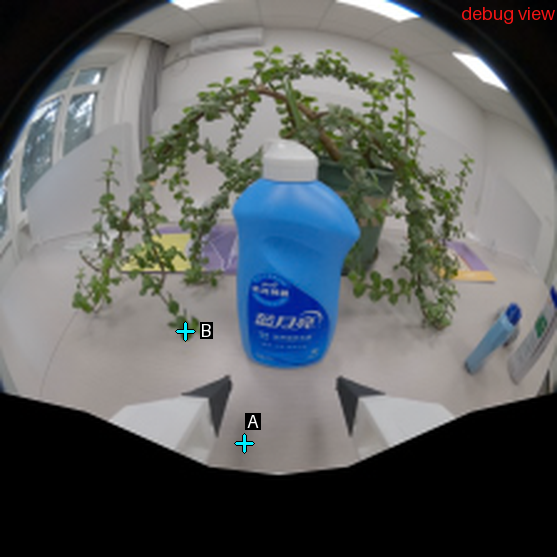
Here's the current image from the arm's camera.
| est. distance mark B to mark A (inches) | 5 |
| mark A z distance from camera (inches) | 6 |
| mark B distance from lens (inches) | 9 |
